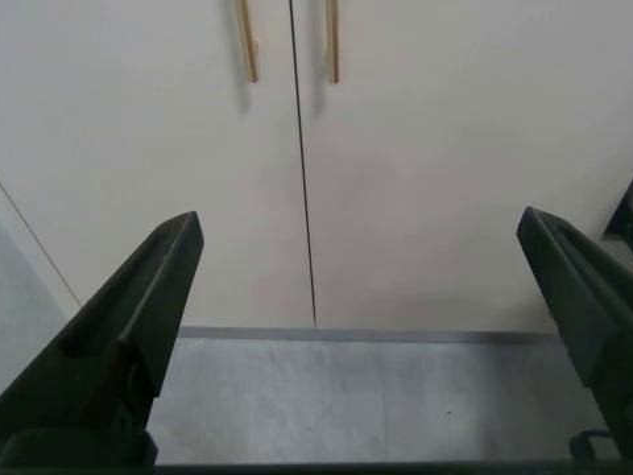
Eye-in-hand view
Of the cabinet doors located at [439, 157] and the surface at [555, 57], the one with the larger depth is the cabinet doors located at [439, 157].
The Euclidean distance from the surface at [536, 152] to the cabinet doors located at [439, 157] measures 11.4 centimeters.
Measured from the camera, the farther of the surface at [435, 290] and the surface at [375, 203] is the surface at [435, 290].
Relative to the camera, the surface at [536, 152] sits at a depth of 50.4 centimeters.
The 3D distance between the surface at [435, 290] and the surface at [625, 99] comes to 36.3 centimeters.
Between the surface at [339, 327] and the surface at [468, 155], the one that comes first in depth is the surface at [468, 155].
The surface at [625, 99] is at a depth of 45.5 centimeters.
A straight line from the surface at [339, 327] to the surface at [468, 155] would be 39.4 centimeters long.
